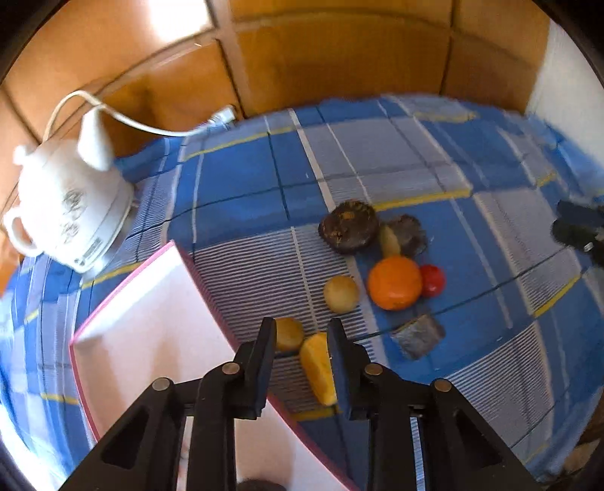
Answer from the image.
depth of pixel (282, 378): 15.4 cm.
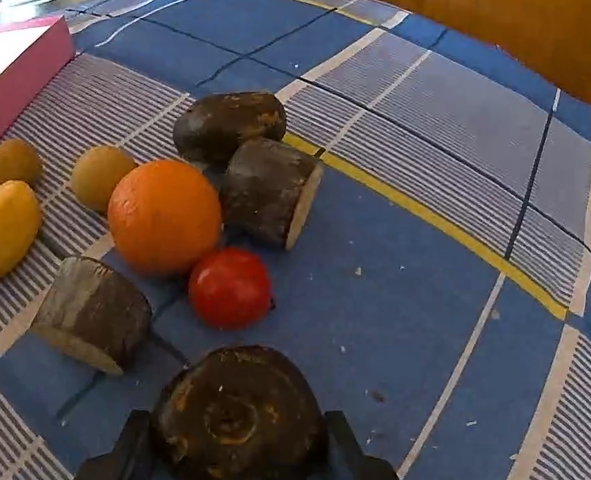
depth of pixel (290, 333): 14.0 cm.
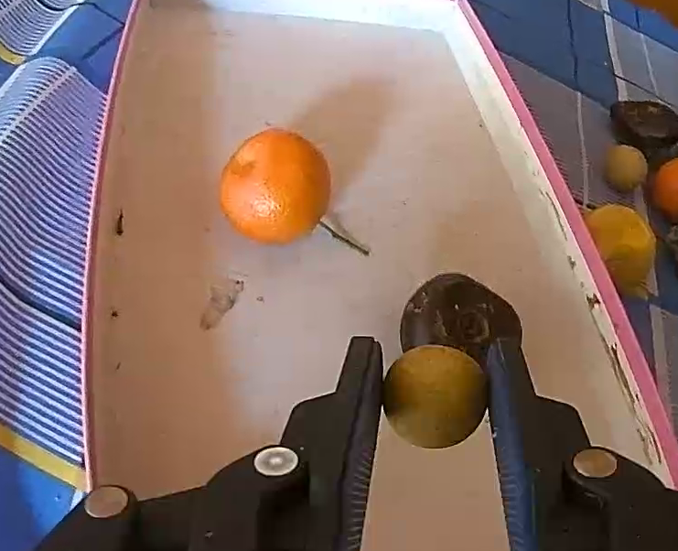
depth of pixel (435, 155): 26.7 cm.
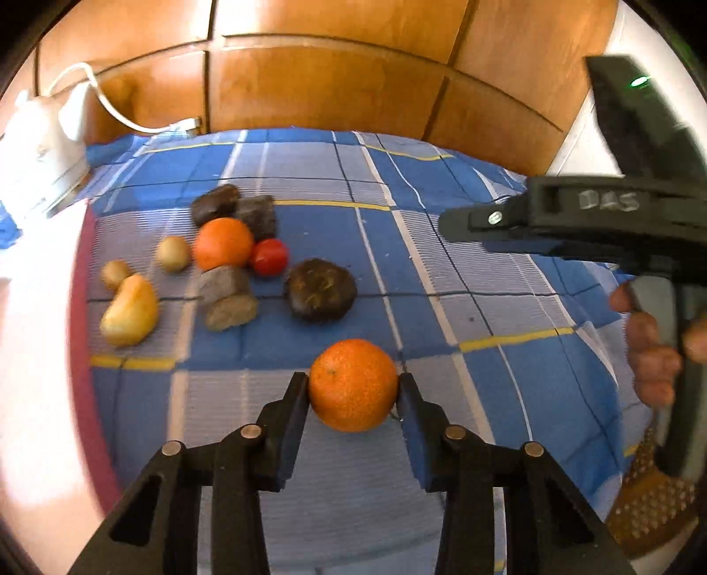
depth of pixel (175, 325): 14.5 cm.
